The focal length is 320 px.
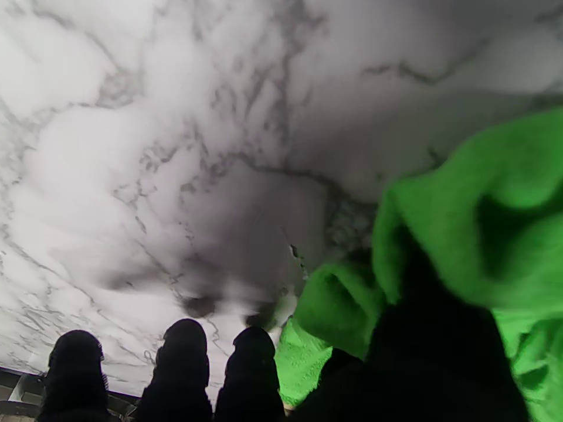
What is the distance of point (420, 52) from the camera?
6.7 cm

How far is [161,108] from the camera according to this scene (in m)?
0.078

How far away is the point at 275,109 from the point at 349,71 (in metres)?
0.018

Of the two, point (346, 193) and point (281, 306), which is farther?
point (281, 306)

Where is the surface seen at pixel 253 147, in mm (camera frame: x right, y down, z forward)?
(-8, -17, 86)

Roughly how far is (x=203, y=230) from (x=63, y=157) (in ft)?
0.167

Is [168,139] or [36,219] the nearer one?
[168,139]

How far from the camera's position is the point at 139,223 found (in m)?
0.114

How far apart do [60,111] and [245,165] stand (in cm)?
5.2

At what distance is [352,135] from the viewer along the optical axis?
8.2cm

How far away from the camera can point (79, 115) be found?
3.13 inches

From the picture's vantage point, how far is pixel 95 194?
0.103 metres

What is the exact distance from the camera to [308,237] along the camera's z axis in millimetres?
115

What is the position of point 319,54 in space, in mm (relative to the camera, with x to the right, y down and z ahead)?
(8, -32, 67)

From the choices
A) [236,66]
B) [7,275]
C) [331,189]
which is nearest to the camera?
[236,66]

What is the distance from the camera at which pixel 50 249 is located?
0.442ft

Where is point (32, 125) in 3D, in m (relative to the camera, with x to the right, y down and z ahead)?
(-0.070, -0.024, 0.082)

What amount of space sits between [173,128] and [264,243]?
55mm

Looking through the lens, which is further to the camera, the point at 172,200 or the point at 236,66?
the point at 172,200

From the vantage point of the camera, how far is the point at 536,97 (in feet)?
0.234

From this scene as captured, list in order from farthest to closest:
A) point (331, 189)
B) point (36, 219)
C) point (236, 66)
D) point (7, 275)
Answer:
1. point (7, 275)
2. point (36, 219)
3. point (331, 189)
4. point (236, 66)

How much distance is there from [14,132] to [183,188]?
52 millimetres
